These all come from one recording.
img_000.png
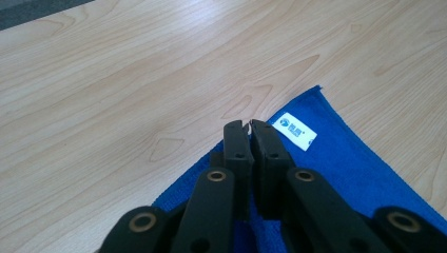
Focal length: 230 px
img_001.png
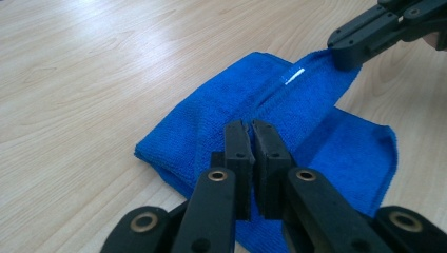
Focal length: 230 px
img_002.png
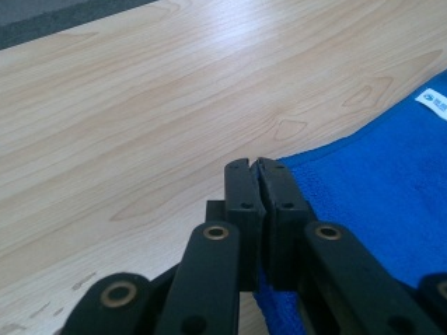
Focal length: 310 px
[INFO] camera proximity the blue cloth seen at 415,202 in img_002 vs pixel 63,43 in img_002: The blue cloth seen at 415,202 in img_002
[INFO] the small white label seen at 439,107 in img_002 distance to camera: 9.7 in
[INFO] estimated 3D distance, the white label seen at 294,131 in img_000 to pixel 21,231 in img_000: 8.3 in
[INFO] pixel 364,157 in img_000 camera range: 7.8 in
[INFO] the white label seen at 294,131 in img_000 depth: 7.9 in
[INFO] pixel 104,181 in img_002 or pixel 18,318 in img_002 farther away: Pixel 104,181 in img_002
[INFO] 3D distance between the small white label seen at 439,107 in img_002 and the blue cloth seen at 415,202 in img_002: 3.8 in
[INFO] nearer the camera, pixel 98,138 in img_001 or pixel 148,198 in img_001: Pixel 148,198 in img_001
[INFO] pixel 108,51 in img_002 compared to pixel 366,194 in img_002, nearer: Pixel 366,194 in img_002
